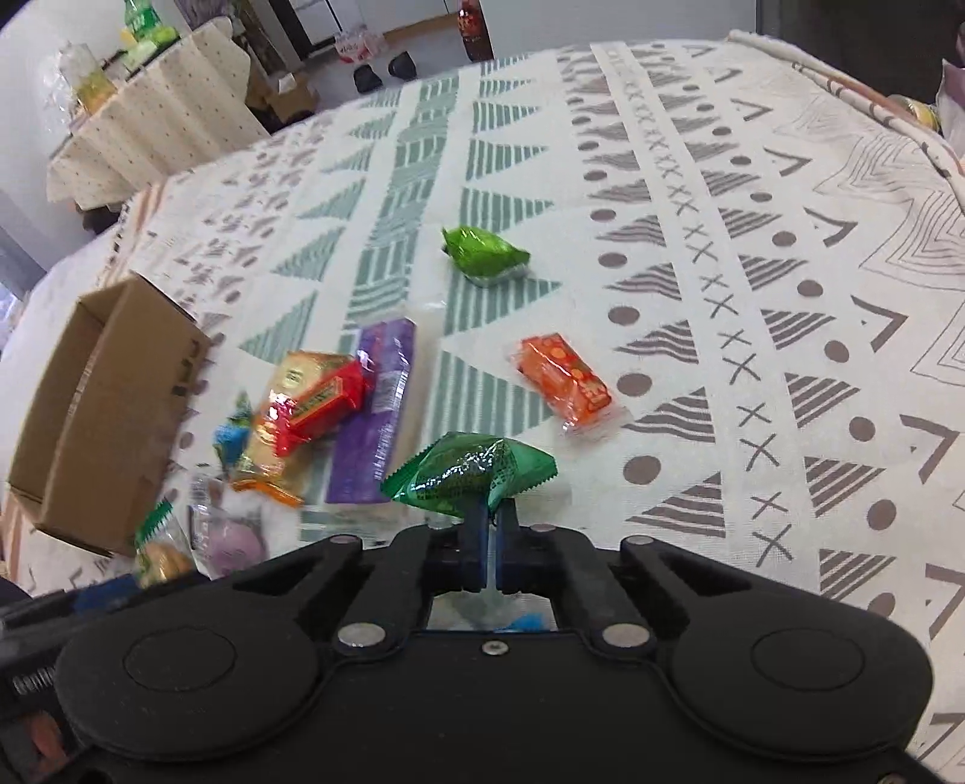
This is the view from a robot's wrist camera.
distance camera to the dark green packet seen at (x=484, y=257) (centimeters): 27
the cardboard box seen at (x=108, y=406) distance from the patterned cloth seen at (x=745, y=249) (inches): 18
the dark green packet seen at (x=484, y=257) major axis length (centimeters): 5
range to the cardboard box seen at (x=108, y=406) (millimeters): 231
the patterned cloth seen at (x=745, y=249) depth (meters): 0.25
